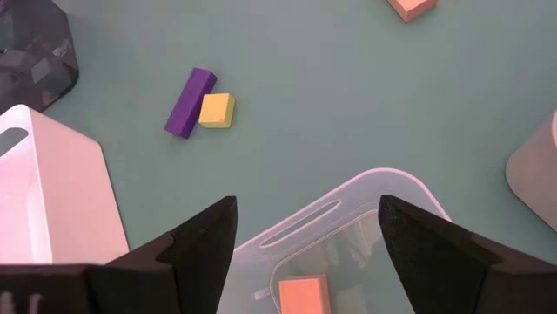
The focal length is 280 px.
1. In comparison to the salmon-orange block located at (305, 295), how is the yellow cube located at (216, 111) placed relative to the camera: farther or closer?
Farther.
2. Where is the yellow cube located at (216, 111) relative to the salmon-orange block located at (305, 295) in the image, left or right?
Left.
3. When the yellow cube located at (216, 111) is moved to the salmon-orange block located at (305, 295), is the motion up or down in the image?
Down.
